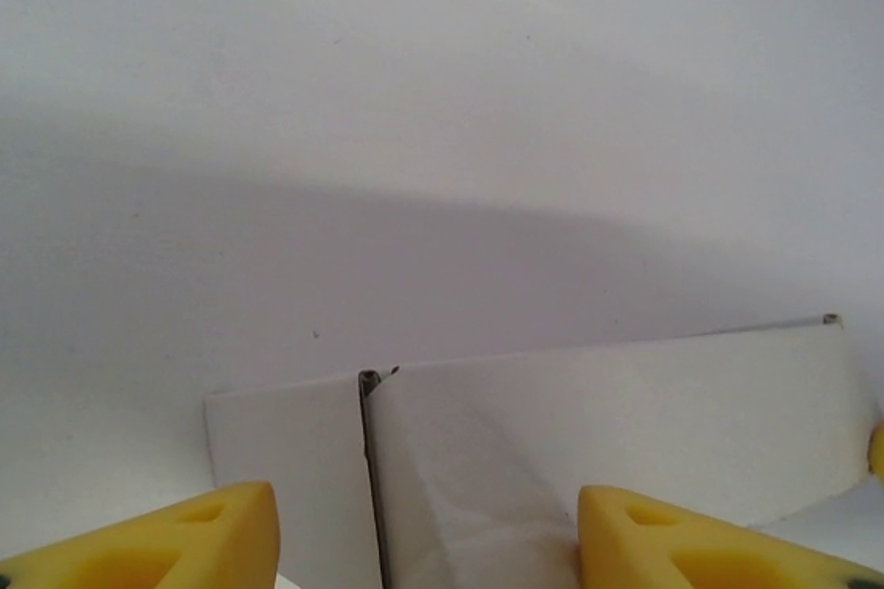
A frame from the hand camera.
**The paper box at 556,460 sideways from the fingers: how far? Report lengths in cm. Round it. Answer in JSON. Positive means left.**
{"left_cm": -2}

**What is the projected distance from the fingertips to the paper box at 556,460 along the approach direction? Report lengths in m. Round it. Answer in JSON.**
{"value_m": 0.01}

